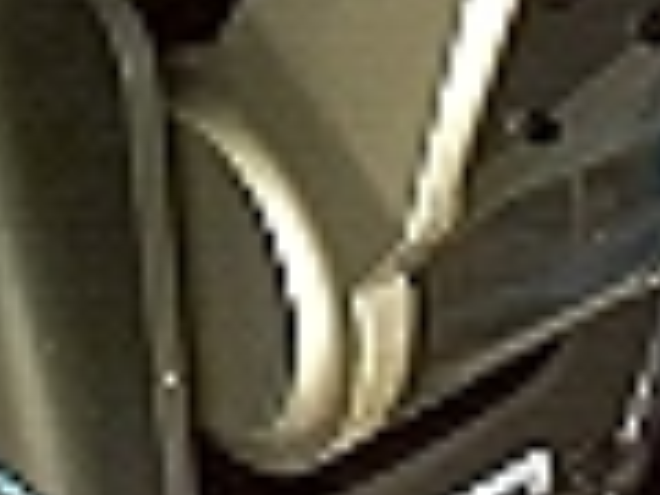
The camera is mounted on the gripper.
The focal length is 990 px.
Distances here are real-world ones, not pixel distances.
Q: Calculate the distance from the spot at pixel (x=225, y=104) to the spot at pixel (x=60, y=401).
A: 10.6 cm
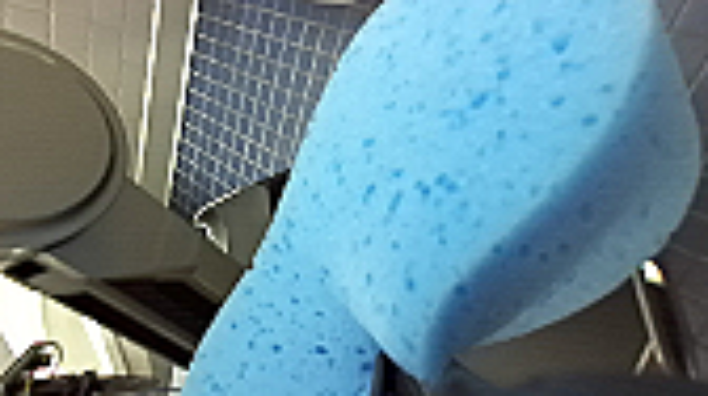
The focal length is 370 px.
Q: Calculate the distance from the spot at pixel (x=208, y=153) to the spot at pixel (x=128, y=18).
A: 39.0 cm
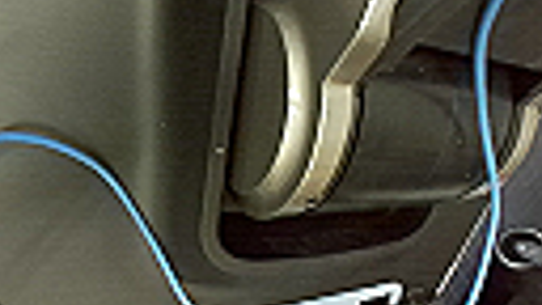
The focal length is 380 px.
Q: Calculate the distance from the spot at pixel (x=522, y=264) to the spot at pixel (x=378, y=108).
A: 115.6 cm
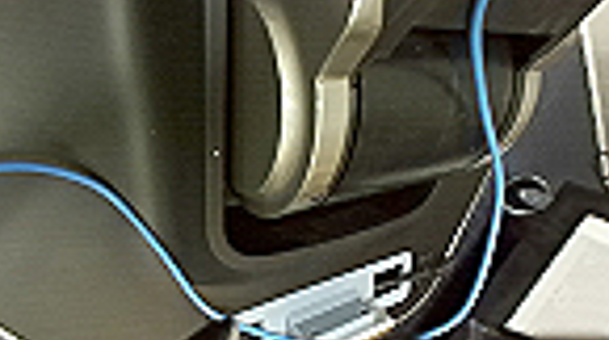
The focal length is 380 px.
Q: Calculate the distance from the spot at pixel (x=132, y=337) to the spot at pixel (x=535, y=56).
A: 28.7 cm
